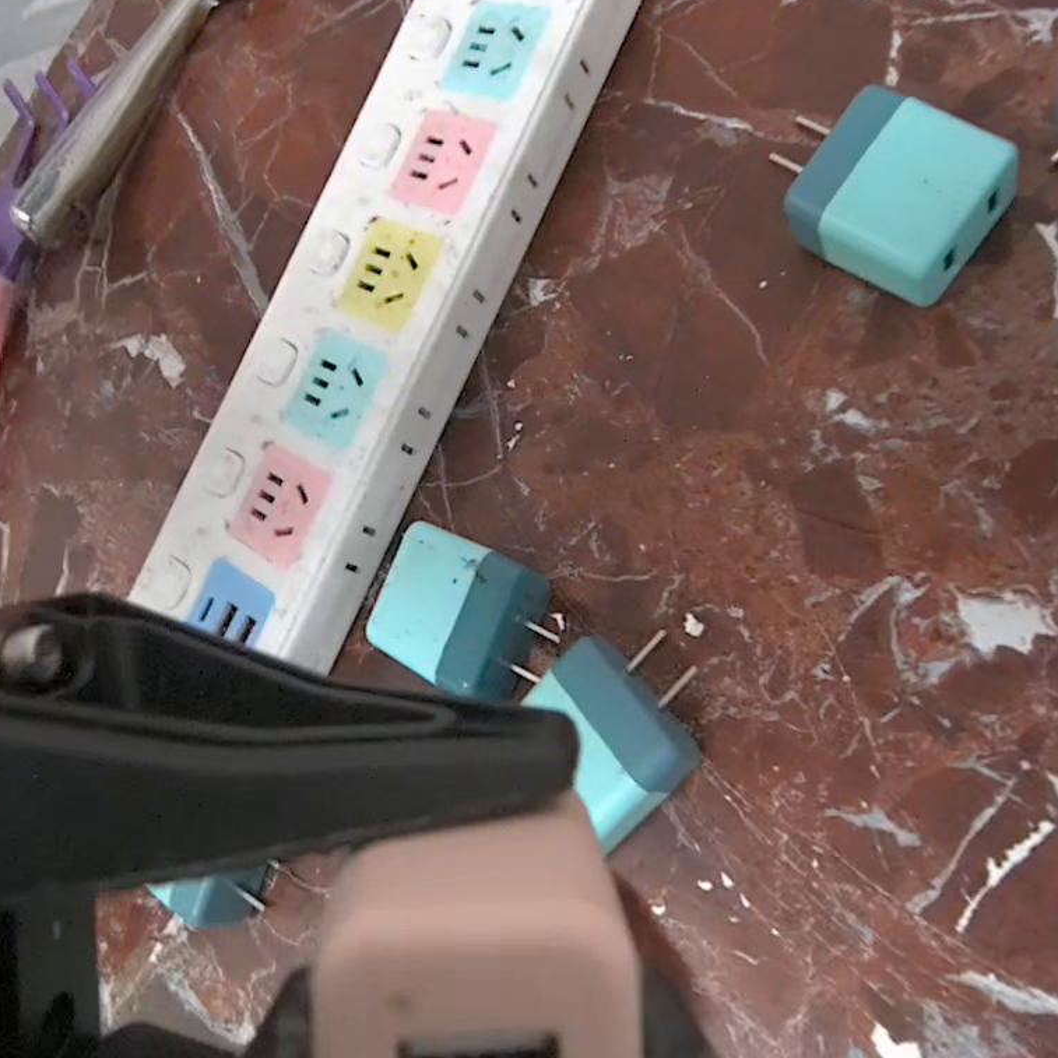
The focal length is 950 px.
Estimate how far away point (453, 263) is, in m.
0.318
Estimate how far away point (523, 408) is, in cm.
32.5
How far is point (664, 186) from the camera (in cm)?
32.2
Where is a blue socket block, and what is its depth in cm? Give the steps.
Position in the image: (896, 206)
Edges: (817, 151), (985, 236)
Span in pixels = √((985 - 817)² + (236 - 151)²) = 188 px
Actual span ≈ 4.9 cm
Distance = focal length × actual span / span in pixels = 950 × 4.9 / 188 = 24.8 cm
